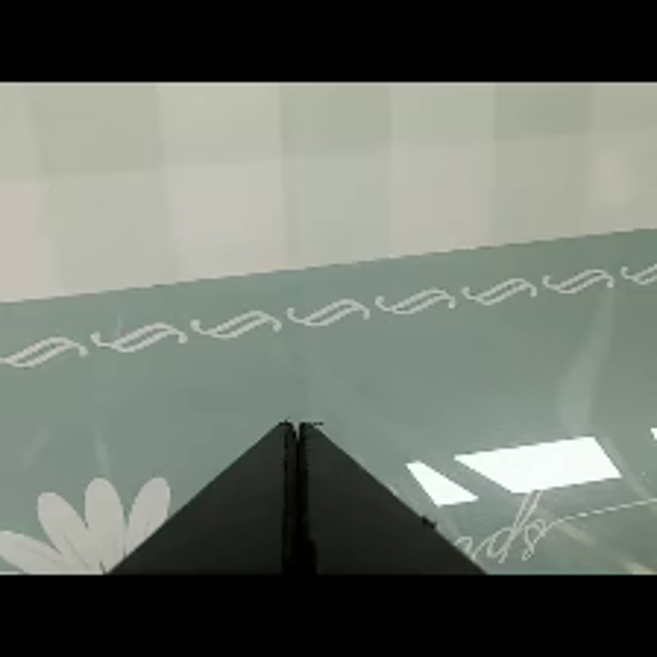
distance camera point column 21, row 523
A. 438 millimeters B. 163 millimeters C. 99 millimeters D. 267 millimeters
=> D
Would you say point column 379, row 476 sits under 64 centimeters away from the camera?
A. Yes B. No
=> A
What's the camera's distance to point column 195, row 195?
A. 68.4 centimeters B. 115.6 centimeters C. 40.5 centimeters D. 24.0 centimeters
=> D
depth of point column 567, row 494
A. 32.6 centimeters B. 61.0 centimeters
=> A
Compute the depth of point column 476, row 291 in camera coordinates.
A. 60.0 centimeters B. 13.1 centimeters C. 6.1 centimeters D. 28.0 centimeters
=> D
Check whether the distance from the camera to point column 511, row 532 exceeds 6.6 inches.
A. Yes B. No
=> A
